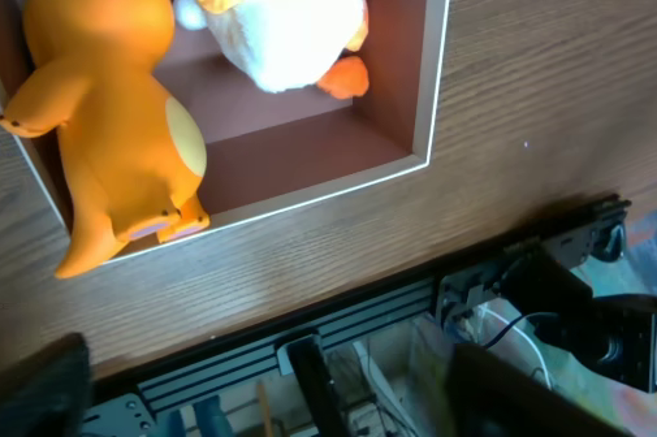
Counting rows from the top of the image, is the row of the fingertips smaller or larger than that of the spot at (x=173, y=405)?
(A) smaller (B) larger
(A)
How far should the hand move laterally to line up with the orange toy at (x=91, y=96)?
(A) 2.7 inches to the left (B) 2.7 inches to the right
(A)
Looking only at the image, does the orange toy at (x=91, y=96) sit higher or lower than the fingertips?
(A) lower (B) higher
(B)
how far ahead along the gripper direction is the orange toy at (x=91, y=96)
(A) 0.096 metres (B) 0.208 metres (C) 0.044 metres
(A)
